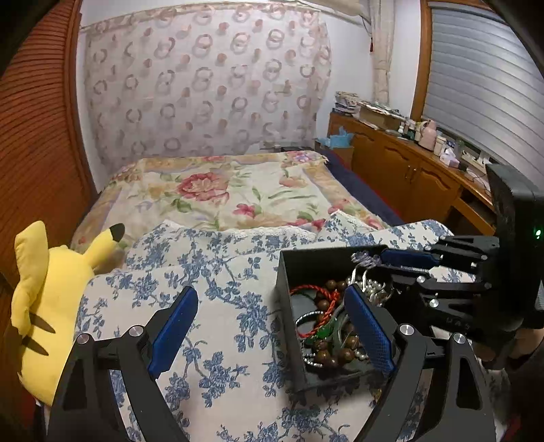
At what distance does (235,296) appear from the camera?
0.221m

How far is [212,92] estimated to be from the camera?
1.465m

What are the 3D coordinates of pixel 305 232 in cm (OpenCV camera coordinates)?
(11.1, 0.3, 68.8)

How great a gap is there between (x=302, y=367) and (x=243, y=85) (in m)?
1.978

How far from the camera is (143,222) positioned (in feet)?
2.273

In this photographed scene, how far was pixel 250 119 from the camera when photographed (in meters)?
1.740

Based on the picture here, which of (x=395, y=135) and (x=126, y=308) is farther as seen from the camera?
(x=395, y=135)

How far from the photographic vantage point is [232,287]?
0.760ft

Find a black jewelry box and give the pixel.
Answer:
(285, 272)

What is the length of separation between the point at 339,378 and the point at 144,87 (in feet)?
6.714

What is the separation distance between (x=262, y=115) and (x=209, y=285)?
1.903 m

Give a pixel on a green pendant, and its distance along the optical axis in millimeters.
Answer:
(321, 332), 178 millimeters

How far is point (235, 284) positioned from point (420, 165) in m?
1.473

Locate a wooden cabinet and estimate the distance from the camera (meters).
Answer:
[408, 173], 1.226 meters

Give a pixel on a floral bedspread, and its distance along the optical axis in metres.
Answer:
(231, 190), 0.933 metres

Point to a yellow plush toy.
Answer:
[41, 289]

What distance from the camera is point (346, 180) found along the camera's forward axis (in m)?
1.102

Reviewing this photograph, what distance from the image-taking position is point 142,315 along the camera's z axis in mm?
187

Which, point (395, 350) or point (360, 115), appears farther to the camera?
point (360, 115)

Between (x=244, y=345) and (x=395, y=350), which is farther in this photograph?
(x=244, y=345)

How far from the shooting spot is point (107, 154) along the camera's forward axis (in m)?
1.420

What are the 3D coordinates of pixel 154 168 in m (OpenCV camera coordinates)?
(-0.665, -0.357, 1.014)
